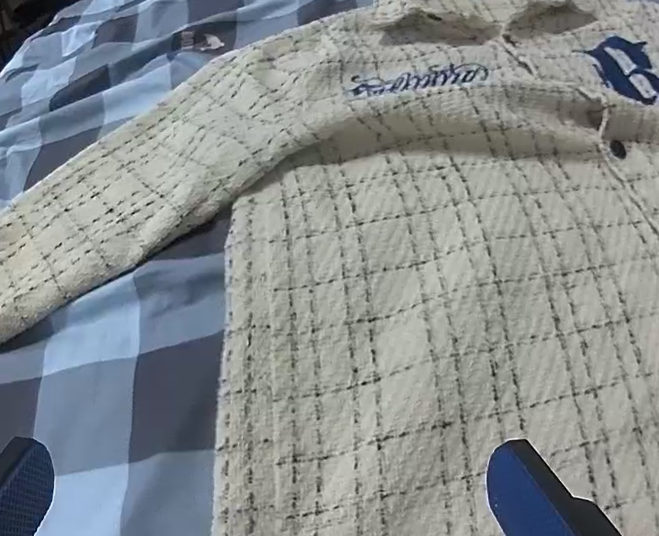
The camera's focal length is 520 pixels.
Q1. Report the depth value at the spot at 232,190. I need it in cm. Roughly is fine. Leave out the unit.
A1. 36

Q2. I want to know how far the spot at 387,216 is from the camera. I need it in cm. Roughly is fine. Leave out the unit.
A2. 33

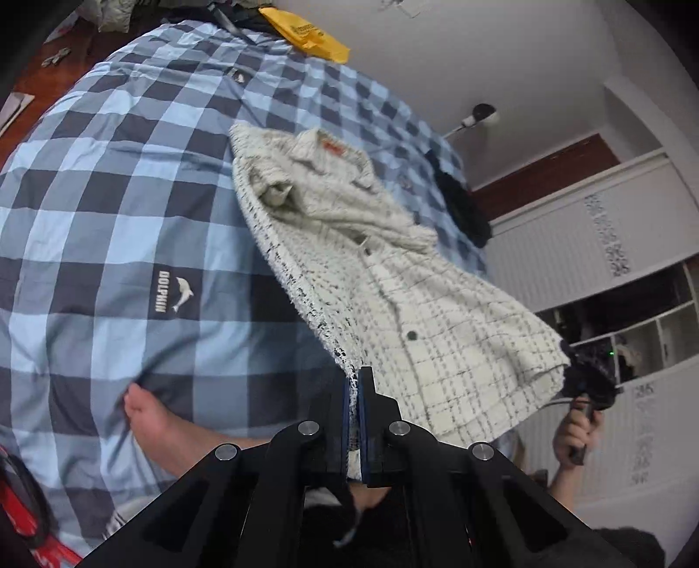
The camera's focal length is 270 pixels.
Q3. Report the depth value at the spot at 476,215. I need it in cm. Roughly is fine. Leave out the unit.
A3. 101

Q4. I want to know how far the spot at 513,266 is from the camera. I need it in cm. Roughly is fine. Leave out the unit.
A4. 182

